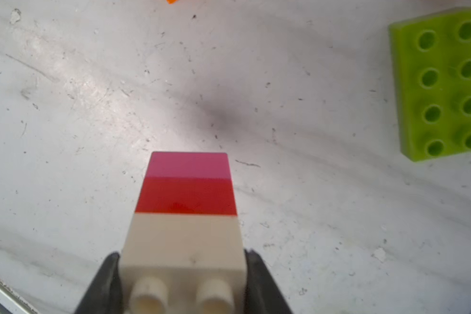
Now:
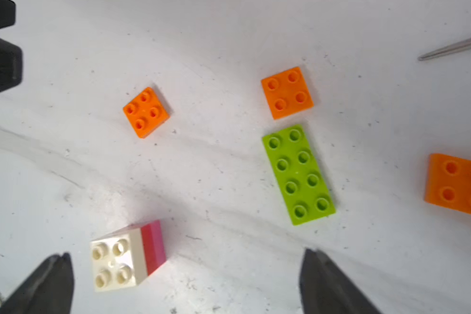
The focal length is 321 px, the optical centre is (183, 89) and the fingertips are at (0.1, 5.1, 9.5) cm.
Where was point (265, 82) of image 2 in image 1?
out of view
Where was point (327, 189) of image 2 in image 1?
out of view
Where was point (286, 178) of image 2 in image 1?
[430, 99]
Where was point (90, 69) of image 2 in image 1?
out of view
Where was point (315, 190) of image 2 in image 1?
[470, 120]
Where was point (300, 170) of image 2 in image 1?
[456, 88]
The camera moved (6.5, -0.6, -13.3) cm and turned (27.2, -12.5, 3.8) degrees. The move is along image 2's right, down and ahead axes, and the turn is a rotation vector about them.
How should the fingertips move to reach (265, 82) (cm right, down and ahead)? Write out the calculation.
Match in image 1: out of view, so can't triangulate
Depth by eye ≈ 26.0 cm
Right of the camera = (x - centre x) · depth / focal length = (265 - 183) · 26.0 / 321 = 6.6 cm
Down from the camera = (y - centre y) · depth / focal length = (82 - 89) · 26.0 / 321 = -0.6 cm
Offset = (right, down, depth) - fingertips = (6.6, -0.6, 26.0) - (0.1, 5.1, 9.5) = (6.5, -5.7, 16.5) cm
Is that point where the fingertips would close? no
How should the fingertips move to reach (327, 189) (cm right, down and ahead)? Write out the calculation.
Match in image 1: out of view, so can't triangulate
Depth by eye ≈ 23.0 cm
Right of the camera ≈ 10.4 cm
Down from the camera ≈ 6.7 cm
Offset = (right, down, depth) - fingertips = (10.4, 6.7, 23.0) - (0.1, 5.1, 9.5) = (10.3, 1.6, 13.5) cm
Is that point where the fingertips would close? no
